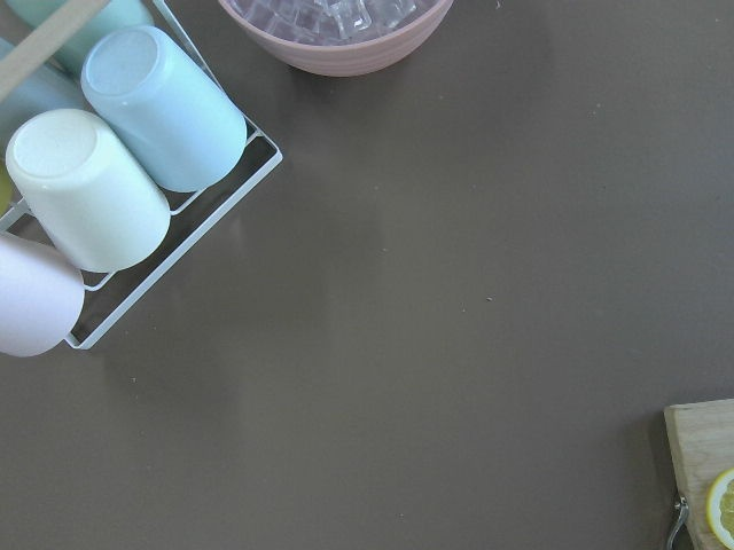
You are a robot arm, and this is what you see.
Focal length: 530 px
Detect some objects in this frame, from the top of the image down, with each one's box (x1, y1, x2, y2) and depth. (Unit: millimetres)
pink bowl: [219, 0, 453, 77]; 375 mm
white metal cup rack: [0, 0, 283, 349]; 434 mm
clear ice cube: [319, 13, 342, 45]; 392 mm
clear ice cube: [266, 17, 296, 41]; 390 mm
light blue cup: [81, 26, 247, 192]; 312 mm
light blue cup: [0, 38, 86, 154]; 338 mm
white cup: [6, 109, 170, 273]; 302 mm
white cup: [0, 234, 85, 356]; 322 mm
wooden cutting board: [664, 399, 734, 550]; 374 mm
lemon slice: [706, 469, 734, 550]; 362 mm

